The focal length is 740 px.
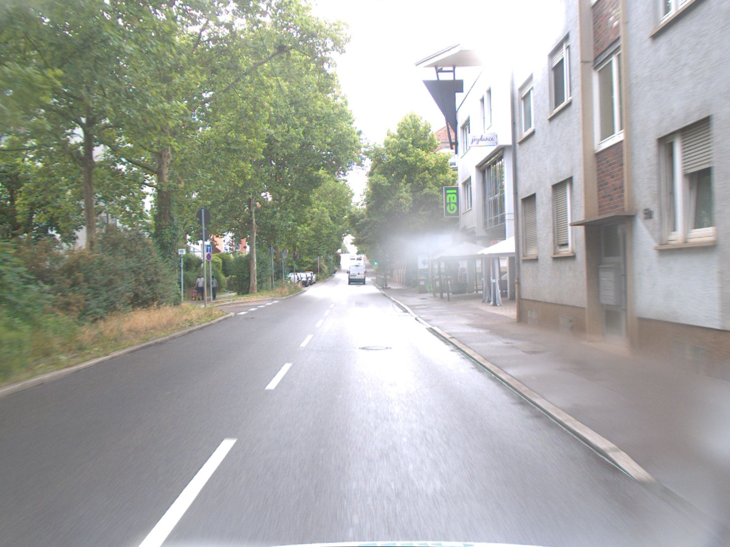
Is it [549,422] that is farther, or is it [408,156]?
[408,156]

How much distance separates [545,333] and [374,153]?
48.4 m

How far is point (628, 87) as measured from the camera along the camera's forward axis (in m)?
12.1

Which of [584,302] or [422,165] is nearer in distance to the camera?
[584,302]

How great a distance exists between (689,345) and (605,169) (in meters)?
4.61

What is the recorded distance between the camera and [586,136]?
14.3 meters

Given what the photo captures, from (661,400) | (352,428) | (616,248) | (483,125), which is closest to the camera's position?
(352,428)

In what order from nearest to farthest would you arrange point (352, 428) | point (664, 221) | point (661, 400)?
point (352, 428)
point (661, 400)
point (664, 221)

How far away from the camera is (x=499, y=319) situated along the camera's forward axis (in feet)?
72.0

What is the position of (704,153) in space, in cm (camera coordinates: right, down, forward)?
(457, -154, 982)

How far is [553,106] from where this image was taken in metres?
17.1

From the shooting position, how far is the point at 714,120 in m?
9.42

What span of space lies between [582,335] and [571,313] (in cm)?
81

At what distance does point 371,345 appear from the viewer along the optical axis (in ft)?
50.9

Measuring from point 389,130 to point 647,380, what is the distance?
182ft

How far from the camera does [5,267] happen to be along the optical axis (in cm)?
1077

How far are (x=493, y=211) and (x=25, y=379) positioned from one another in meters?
28.6

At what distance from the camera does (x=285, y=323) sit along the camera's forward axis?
73.3 ft

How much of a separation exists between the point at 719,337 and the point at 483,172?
3037 centimetres

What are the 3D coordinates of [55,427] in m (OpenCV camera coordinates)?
(-3.18, 1.51, 7.66)

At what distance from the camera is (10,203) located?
2669 cm

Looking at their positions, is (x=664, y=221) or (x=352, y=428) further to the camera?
(x=664, y=221)

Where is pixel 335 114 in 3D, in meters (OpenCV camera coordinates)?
(-1.80, -9.21, 44.79)
